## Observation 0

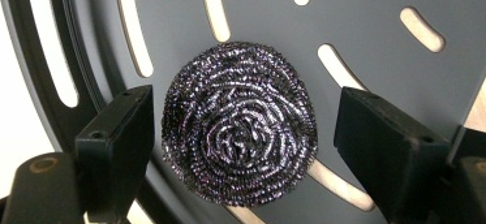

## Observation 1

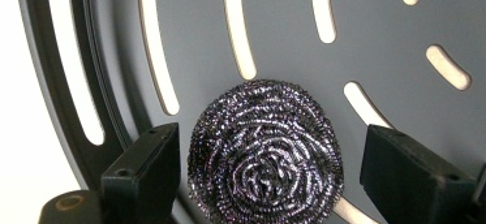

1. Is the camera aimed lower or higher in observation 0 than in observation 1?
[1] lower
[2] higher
[1]
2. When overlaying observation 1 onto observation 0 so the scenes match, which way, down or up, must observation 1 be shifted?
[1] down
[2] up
[2]
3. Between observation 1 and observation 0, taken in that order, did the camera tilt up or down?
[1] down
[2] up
[1]
